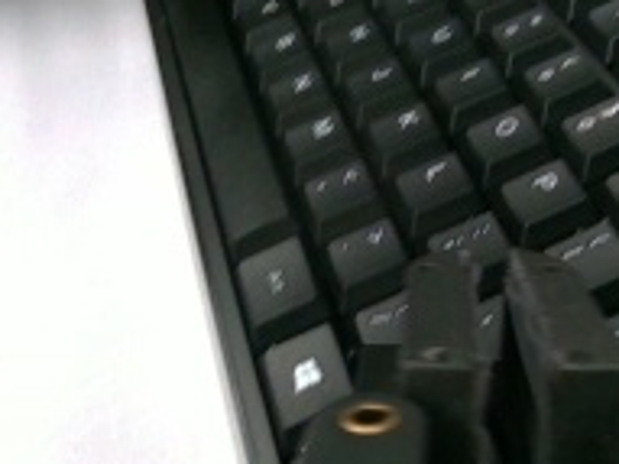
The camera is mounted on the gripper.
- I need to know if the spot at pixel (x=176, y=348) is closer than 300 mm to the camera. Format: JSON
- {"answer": true}
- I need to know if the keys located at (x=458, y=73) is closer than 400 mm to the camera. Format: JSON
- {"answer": true}
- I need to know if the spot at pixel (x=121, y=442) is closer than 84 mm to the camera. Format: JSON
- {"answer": false}
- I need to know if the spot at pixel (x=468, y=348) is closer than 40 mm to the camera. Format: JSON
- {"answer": false}
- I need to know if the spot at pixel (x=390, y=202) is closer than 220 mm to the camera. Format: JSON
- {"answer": true}
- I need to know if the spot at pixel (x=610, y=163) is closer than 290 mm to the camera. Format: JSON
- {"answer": true}
